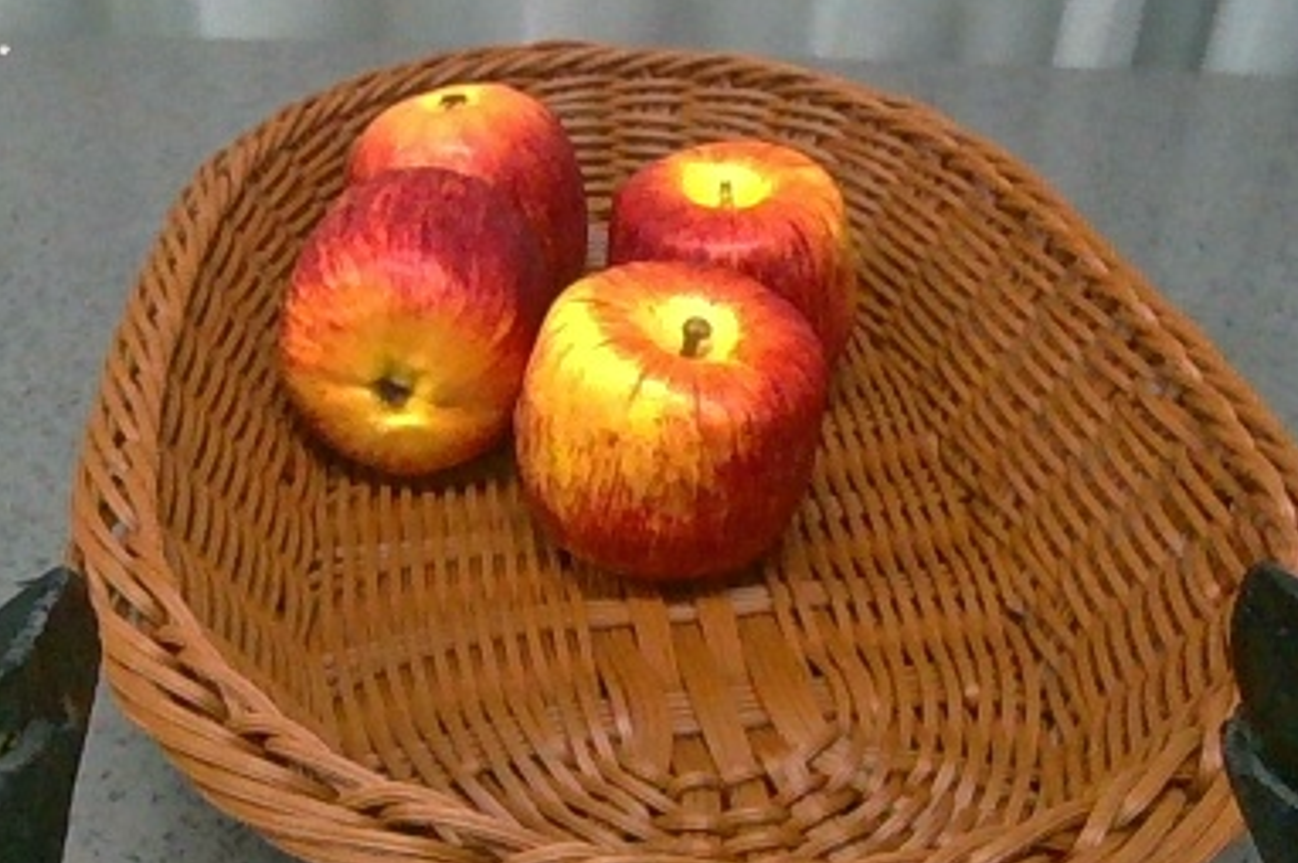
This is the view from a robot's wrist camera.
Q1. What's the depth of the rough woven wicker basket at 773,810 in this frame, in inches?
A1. approx. 10.0 inches

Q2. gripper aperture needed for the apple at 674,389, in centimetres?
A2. approx. 6.5 centimetres

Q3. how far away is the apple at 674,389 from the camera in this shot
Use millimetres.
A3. approx. 279 millimetres

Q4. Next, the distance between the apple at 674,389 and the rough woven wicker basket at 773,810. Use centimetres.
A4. approx. 8.3 centimetres

